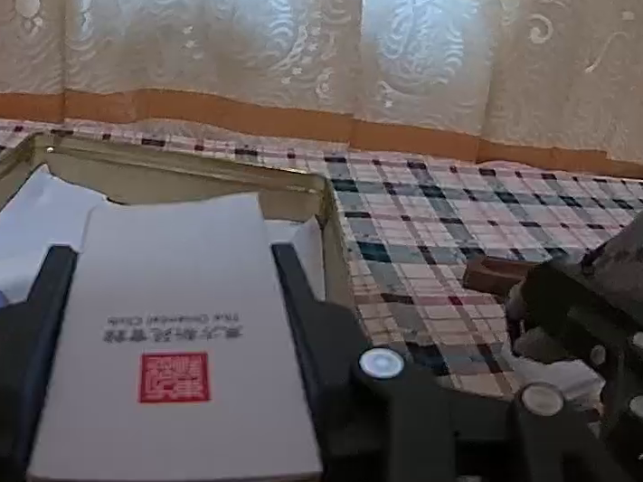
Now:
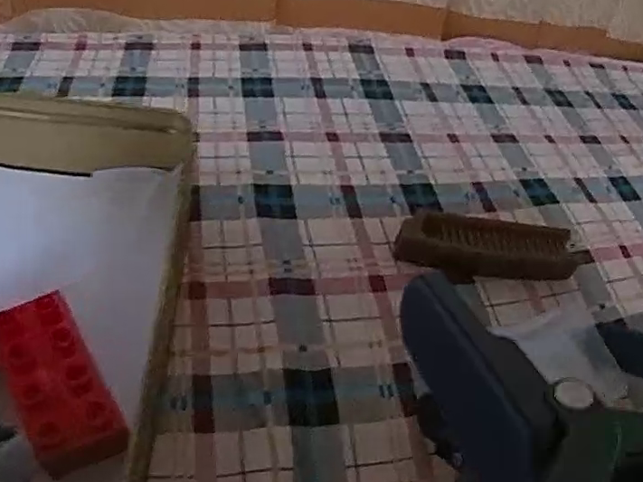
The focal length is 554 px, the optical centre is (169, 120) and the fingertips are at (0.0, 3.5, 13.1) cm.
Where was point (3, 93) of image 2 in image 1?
[171, 154]
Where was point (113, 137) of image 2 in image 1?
[259, 195]
